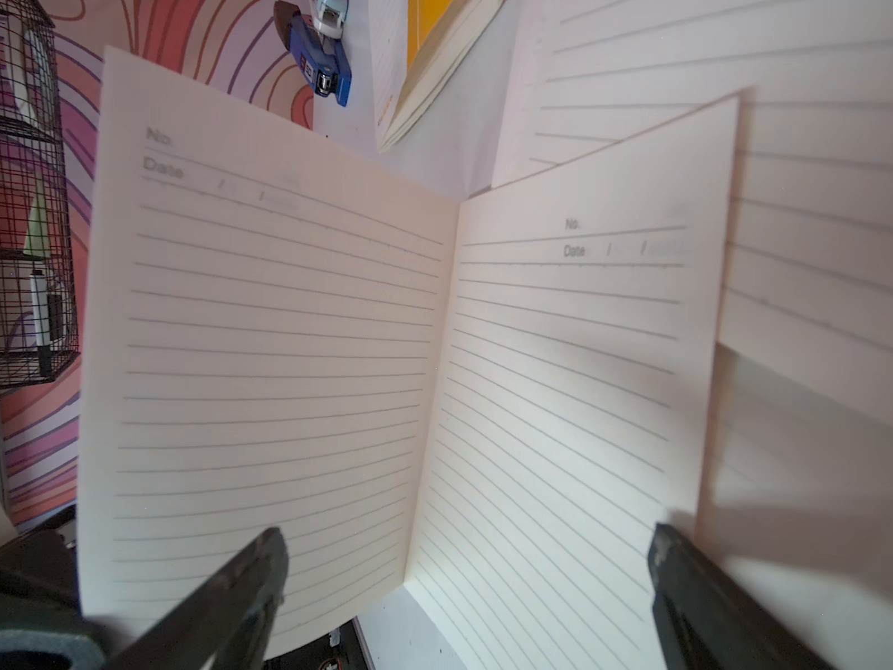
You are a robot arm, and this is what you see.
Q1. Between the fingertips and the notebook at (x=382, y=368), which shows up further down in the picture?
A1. The fingertips.

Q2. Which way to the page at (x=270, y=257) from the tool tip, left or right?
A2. Left.

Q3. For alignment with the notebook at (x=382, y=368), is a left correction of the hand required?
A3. Yes.

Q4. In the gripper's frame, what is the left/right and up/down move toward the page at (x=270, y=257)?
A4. Left 3.0 in; up 2.0 in.

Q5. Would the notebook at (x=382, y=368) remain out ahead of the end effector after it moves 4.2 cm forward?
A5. Yes.

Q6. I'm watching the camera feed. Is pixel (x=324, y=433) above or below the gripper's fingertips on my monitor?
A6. Above.

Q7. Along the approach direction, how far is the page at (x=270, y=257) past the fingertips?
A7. Roughly 2.9 in.

